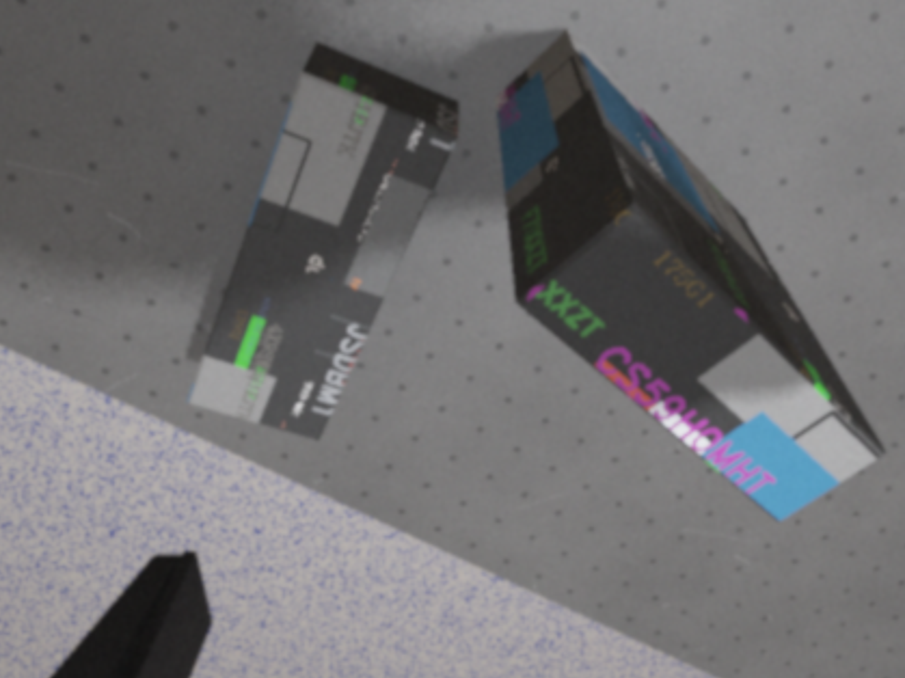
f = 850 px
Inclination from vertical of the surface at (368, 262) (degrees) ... 90°
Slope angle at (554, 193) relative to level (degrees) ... 90°
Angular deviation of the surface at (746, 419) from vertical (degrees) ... 90°
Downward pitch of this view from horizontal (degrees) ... 54°
